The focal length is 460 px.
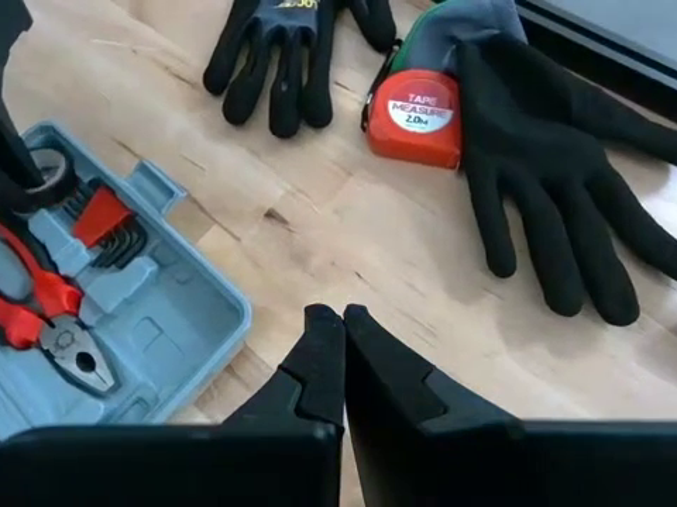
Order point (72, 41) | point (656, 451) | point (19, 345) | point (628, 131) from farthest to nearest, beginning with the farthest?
point (72, 41) → point (628, 131) → point (19, 345) → point (656, 451)

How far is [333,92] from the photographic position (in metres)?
0.317

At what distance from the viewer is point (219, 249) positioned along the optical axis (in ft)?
0.914

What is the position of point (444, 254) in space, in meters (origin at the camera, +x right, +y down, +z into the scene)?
(0.062, 0.000, 0.275)

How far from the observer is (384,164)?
296 millimetres

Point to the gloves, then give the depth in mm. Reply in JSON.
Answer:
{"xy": [556, 168], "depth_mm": 267}

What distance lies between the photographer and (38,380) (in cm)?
23.3

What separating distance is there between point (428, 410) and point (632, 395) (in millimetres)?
236

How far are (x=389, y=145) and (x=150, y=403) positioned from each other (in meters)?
0.205

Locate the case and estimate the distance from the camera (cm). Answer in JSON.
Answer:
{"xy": [168, 331], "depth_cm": 25.3}

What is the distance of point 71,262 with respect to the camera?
0.258 meters

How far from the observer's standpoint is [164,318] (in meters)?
0.256

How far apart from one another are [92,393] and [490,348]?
0.217m

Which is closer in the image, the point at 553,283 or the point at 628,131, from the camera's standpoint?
the point at 553,283

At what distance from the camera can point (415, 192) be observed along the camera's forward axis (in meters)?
0.289

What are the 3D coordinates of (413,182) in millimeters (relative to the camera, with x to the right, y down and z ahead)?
(46, -45, 291)

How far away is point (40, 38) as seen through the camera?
1.123 ft

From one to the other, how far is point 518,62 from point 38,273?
0.323 metres

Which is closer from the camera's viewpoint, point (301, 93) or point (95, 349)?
point (95, 349)
